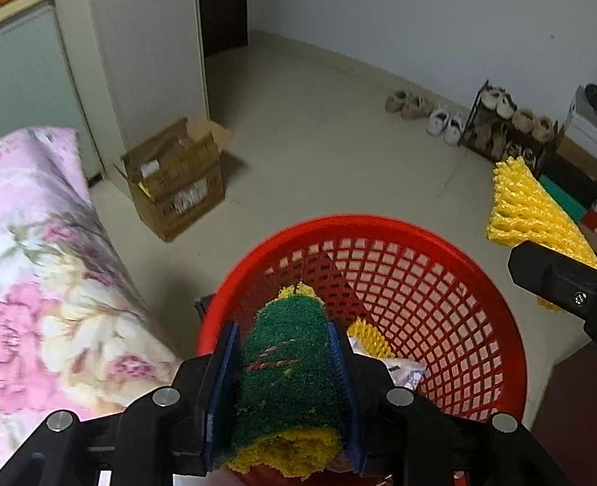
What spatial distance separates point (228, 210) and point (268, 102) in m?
0.717

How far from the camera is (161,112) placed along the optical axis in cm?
93.9

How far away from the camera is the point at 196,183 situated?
1.004 metres

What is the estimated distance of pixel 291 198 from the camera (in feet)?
3.910

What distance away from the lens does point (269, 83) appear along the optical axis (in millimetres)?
1702

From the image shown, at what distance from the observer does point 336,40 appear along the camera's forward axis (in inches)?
70.62

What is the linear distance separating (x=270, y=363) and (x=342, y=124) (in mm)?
1533

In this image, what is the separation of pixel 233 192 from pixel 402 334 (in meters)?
0.969

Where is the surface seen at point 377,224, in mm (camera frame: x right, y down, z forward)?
(57, -13, 249)

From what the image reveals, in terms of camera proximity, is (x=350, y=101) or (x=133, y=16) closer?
(x=133, y=16)

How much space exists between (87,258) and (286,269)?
137mm

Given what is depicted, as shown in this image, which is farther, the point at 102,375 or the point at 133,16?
the point at 133,16

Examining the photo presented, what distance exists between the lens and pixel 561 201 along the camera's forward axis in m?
1.243

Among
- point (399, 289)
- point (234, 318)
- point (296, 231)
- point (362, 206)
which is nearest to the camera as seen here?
point (234, 318)

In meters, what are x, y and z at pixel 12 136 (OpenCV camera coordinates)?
(-0.311, -0.119, 0.279)

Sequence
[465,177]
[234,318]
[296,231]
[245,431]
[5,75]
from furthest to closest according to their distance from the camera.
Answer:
[465,177] → [5,75] → [296,231] → [234,318] → [245,431]

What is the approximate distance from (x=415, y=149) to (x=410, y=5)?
76.4 cm

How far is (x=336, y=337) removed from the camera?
104 mm

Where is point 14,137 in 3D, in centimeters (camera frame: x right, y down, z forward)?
(-30.5, -11.5, 27.7)

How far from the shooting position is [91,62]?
71.9 centimetres

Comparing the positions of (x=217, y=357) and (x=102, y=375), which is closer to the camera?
(x=217, y=357)

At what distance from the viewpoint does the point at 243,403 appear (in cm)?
8.4

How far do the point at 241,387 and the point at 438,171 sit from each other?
1.434 meters
